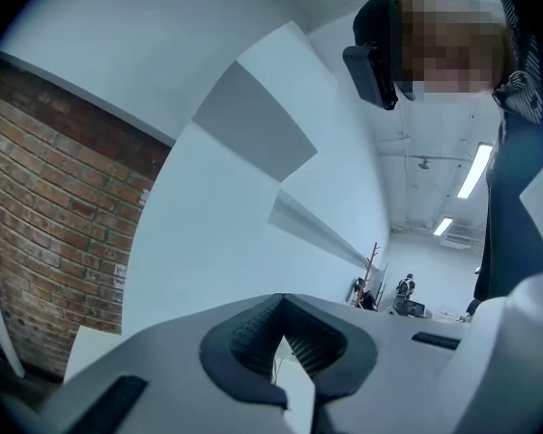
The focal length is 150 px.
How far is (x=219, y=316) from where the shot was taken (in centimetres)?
7.2

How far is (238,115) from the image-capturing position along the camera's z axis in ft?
1.271

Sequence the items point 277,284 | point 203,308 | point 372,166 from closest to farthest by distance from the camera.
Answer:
point 203,308 < point 277,284 < point 372,166

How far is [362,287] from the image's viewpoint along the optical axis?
1.973 meters

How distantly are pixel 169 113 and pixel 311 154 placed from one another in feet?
1.700

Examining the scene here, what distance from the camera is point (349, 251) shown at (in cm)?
171.7

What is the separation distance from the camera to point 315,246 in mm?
1189

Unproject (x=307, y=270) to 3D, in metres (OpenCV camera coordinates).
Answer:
(0.302, 0.452, 1.155)

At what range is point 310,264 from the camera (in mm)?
1174

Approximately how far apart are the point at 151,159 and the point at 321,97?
724mm

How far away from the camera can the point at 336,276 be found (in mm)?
1574

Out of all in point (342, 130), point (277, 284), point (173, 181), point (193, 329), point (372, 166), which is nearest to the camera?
point (193, 329)

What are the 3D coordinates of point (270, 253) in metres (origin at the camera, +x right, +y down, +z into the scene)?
(-0.010, 0.222, 0.874)

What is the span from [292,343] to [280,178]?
0.581 meters

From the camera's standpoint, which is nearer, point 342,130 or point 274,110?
point 274,110

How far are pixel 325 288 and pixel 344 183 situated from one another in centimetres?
111.0

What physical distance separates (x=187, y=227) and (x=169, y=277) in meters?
0.168

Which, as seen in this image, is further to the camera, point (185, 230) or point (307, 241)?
point (307, 241)

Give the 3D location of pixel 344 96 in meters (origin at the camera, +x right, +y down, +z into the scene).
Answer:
(0.678, -1.170, 1.082)

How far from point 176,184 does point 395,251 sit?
17.062 feet

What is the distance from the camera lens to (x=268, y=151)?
500 millimetres

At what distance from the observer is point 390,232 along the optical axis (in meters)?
3.869

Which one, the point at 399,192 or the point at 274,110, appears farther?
the point at 399,192
